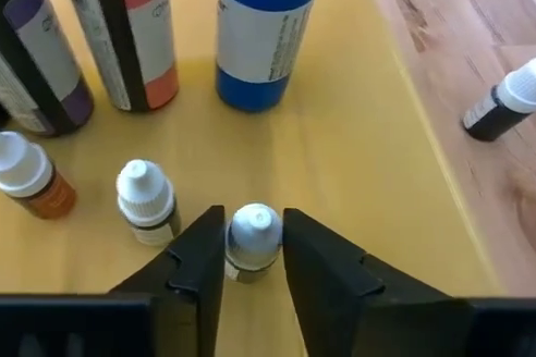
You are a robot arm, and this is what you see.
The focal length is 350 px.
Suppose I mirror this picture across its vertical axis. Would the yellow tray near (355,183) then appear on the right or left?
A) right
B) left
B
Suppose two grippers wait at opposite side edges of the image. Which one, left or right, has the shorter reach to the yellow tray near (355,183)?
A) left
B) right
B
